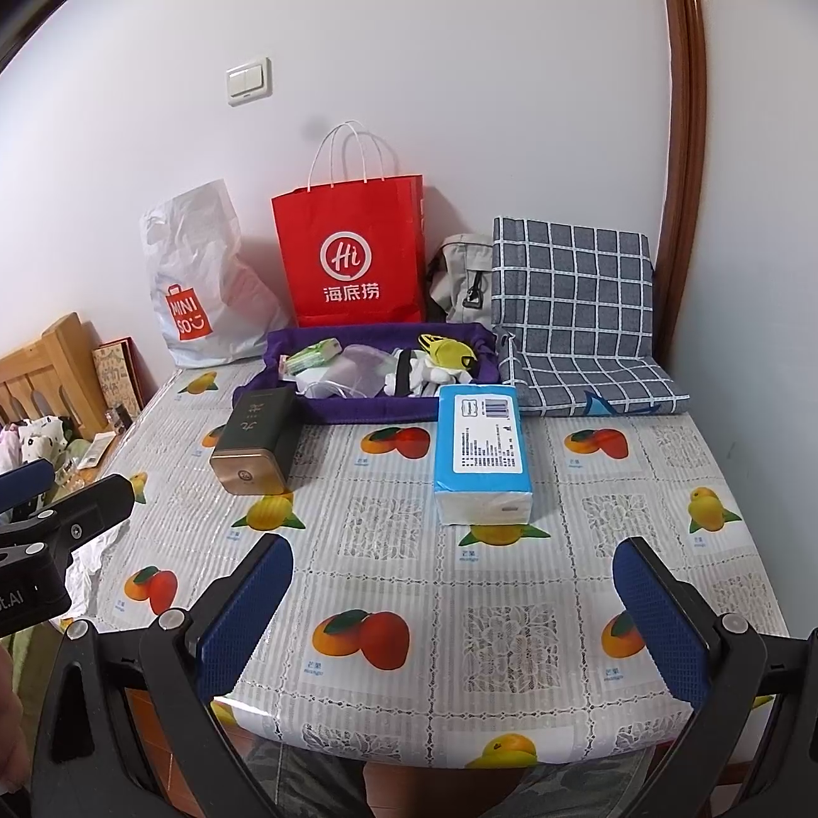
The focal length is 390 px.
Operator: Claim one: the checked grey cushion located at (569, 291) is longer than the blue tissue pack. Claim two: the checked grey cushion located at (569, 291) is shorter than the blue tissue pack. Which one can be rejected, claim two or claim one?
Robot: Claim two
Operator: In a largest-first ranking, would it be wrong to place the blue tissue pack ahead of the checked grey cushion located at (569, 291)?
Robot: Yes
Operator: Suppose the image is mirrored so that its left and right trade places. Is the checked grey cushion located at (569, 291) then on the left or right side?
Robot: Left
